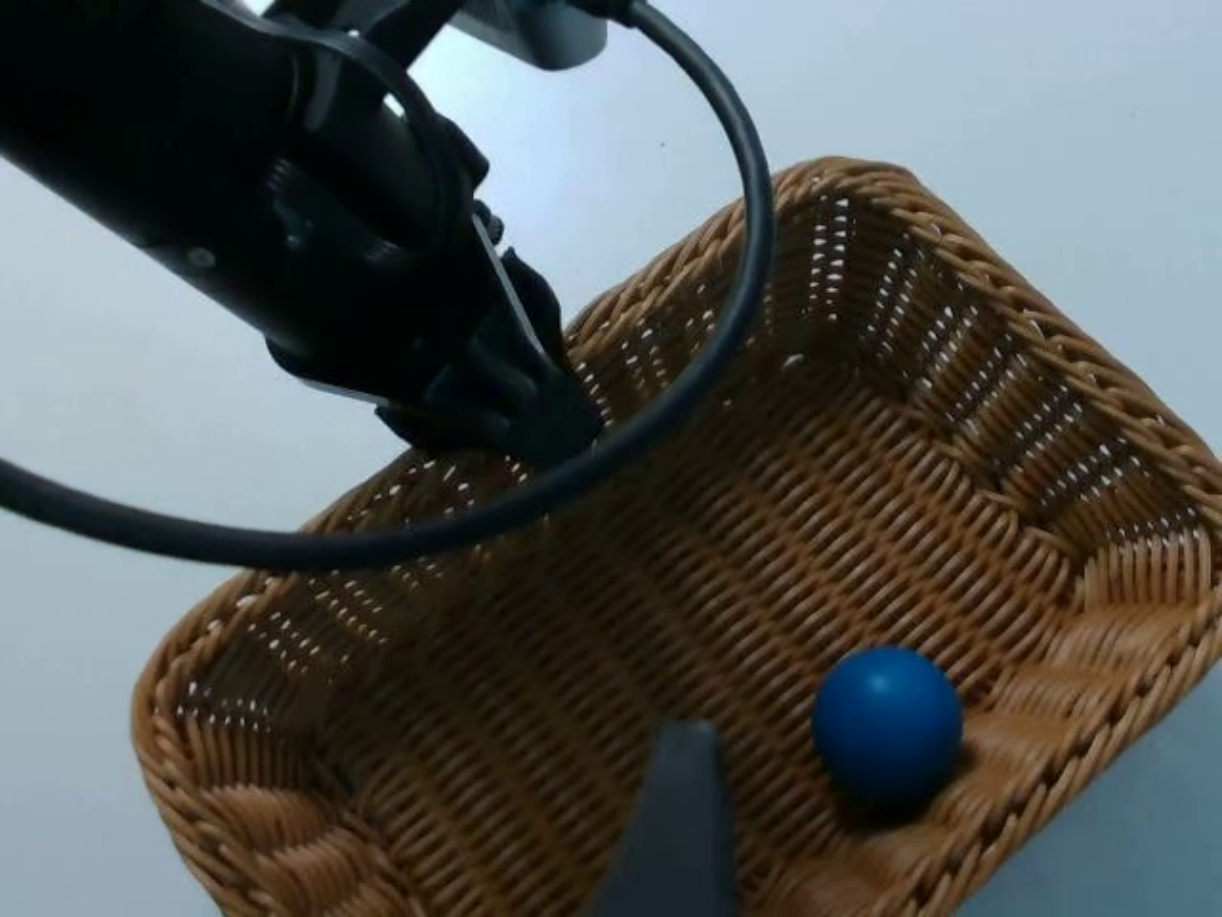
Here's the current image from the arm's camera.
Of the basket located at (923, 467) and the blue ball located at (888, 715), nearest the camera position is the blue ball.
